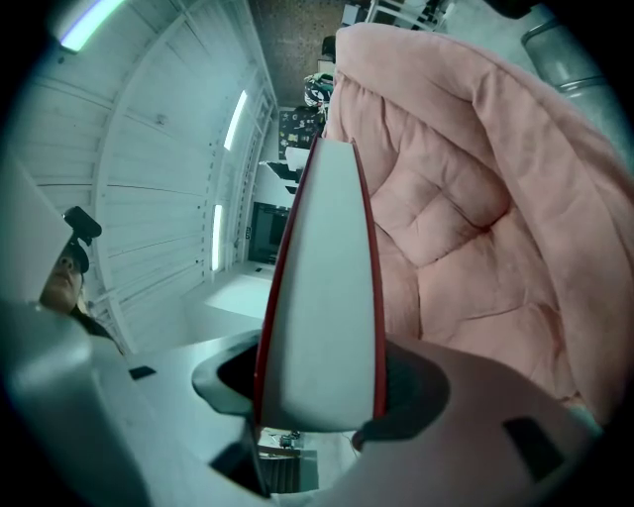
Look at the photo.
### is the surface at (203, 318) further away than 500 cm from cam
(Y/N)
N

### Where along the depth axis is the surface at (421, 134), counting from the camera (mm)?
About 227 mm from the camera.

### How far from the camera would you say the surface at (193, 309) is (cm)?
Its depth is about 211.1 cm.

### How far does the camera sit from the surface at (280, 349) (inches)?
About 2.5 in from the camera.

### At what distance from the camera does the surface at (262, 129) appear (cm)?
I'd estimate 317.8 cm.

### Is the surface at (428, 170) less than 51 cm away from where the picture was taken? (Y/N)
Y

